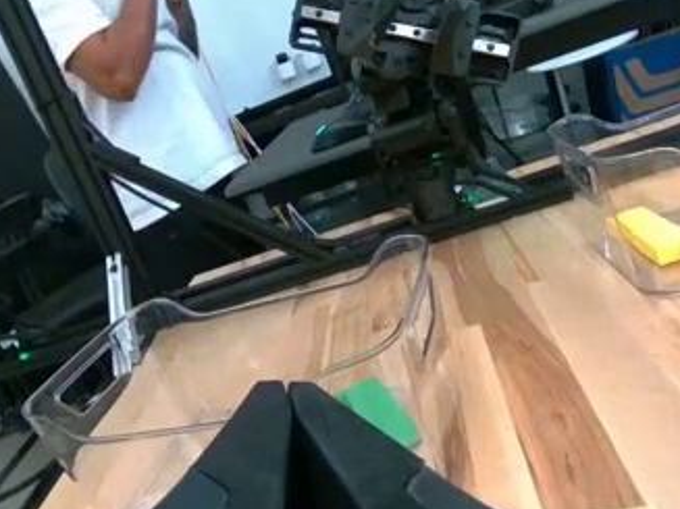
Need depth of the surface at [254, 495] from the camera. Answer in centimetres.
7

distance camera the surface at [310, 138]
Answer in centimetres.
139

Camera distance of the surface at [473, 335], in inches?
21

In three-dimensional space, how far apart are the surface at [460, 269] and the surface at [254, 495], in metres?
0.62

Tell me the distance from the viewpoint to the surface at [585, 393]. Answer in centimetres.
42

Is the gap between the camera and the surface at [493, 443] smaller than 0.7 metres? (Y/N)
Y

